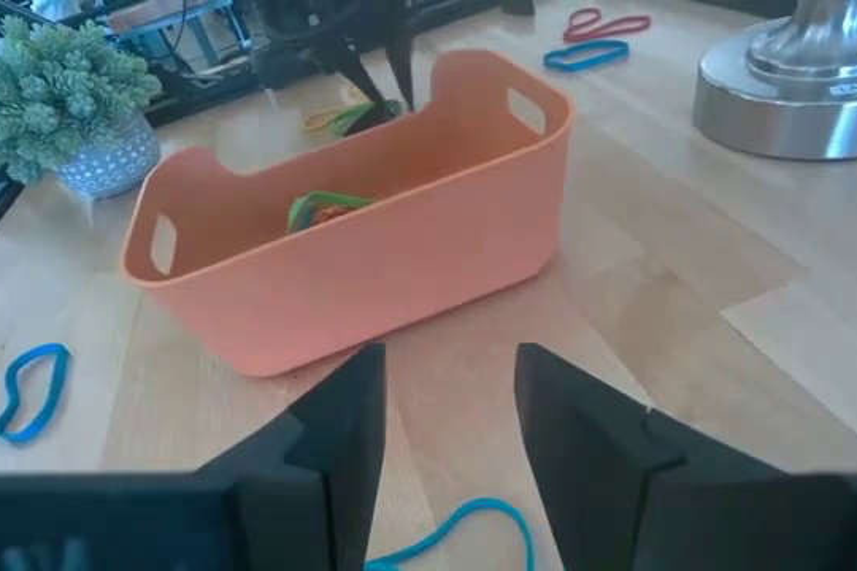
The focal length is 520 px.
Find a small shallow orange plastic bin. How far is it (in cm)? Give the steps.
Pixel: (281, 298)
Edge pixels: (150, 292), (566, 138)
Span in pixels = sqrt((566 - 150)**2 + (292 - 138)**2) = 444 px
Physical span ~ 17.2 cm
Distance from the camera = focal length * physical span / span in pixels = 520 * 17.2 / 444 = 20.1 cm
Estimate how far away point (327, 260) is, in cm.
20.4
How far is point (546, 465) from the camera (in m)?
0.093
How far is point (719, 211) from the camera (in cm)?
27.0
